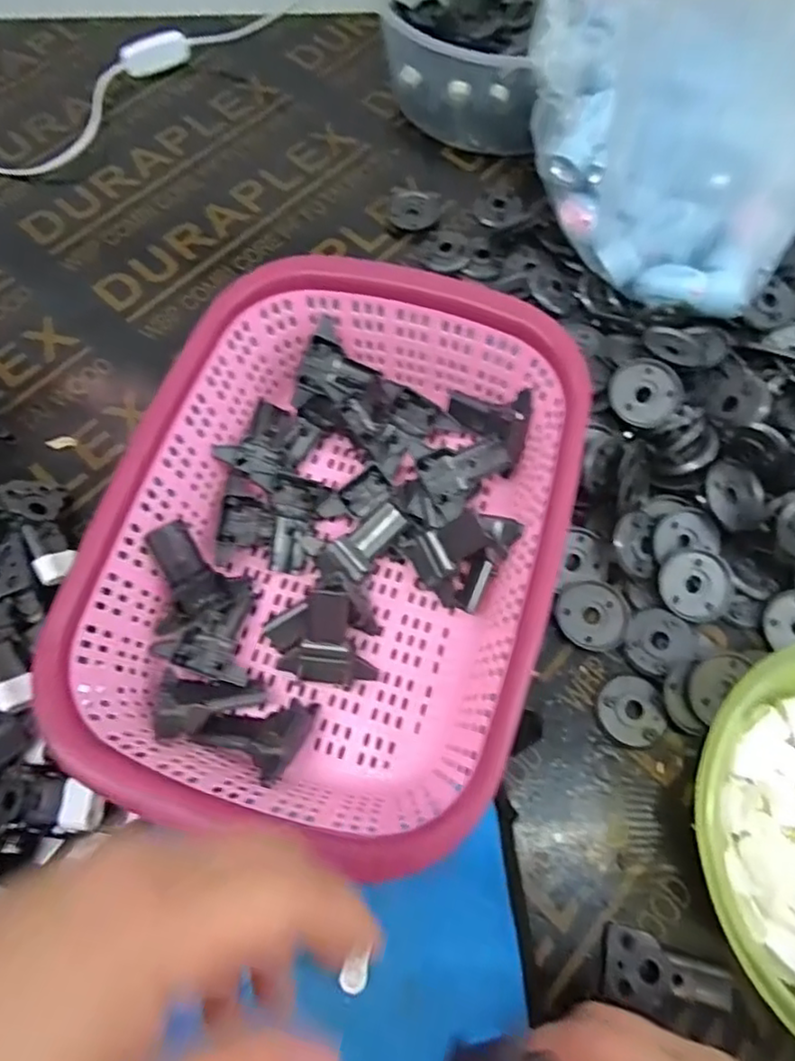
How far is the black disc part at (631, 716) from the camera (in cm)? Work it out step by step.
Opposite edges: (631, 675), (631, 748)
Real size ≈ 4.2 cm
Size in pixels = 748 − 675 = 73 px
Focal length ≈ 630 px
Depth = focal length × real size / size in pixels = 630 × 4.2 / 73 = 36.2 cm
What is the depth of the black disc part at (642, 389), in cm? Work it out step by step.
Opposite edges: (607, 394), (685, 394)
Real size ≈ 5.0 cm
Size in pixels = 685 − 607 = 78 px
Depth = focal length × real size / size in pixels = 630 × 5.0 / 78 = 40.4 cm
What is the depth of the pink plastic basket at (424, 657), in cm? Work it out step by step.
Opposite edges: (366, 260), (202, 829)
Real size ≈ 33.7 cm
Size in pixels = √((366 − 202)² + (829 − 260)²) = 592 px
Depth = focal length × real size / size in pixels = 630 × 33.7 / 592 = 35.9 cm
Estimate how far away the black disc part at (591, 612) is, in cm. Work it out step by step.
Opposite edges: (553, 616), (630, 616)
Real size ≈ 4.7 cm
Size in pixels = 630 − 553 = 77 px
Depth = focal length × real size / size in pixels = 630 × 4.7 / 77 = 38.5 cm
